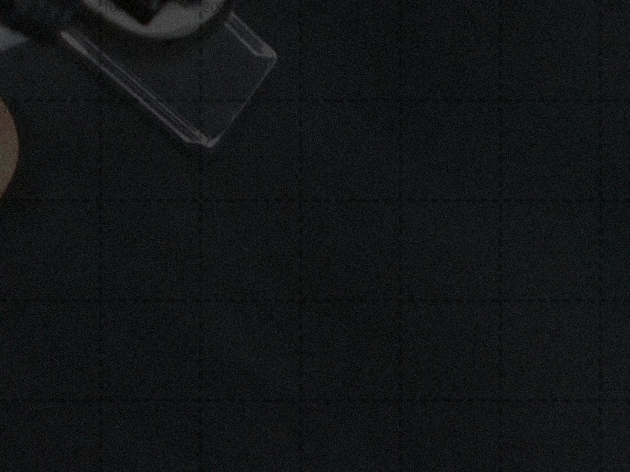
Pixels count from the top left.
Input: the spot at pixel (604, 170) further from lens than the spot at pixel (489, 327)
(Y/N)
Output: Y
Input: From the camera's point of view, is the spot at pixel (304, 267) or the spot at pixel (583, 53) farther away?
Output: spot at pixel (583, 53)
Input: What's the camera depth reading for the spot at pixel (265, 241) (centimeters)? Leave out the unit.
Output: 38.2
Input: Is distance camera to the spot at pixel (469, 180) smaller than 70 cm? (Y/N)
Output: Y
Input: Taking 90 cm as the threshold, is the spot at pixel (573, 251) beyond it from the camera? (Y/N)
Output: N
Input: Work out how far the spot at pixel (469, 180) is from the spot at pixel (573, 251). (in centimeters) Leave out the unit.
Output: 13.2
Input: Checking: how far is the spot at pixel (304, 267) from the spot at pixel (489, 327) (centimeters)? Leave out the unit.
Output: 16.4
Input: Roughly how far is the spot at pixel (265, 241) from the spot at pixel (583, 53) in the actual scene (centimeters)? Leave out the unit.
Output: 49.7
